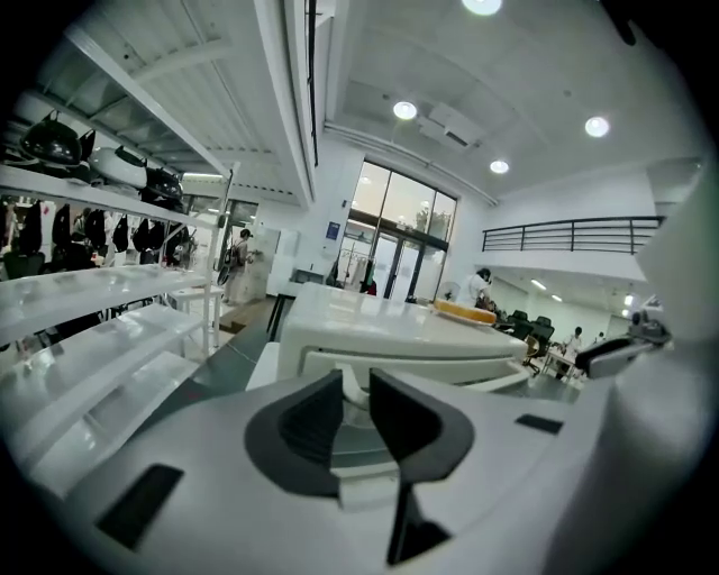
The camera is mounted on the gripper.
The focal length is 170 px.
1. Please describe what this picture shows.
A wide-angle view from a gripper with black fingers shows a bright white room with shelves on the left, a large white surface ahead, tall glass doors and windows, a railed upper level and several people in the background.
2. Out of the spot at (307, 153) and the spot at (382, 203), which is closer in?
the spot at (307, 153)
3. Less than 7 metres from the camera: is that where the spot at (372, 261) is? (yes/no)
yes
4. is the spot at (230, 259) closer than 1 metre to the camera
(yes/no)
no
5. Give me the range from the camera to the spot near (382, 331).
roughly 0.16 metres
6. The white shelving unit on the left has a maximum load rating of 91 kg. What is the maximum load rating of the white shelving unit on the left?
The maximum load rating of the white shelving unit is 91 kg.
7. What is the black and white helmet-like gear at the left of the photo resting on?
The helmet-like gear is resting on a white shelf.
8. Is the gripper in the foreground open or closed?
It is open.
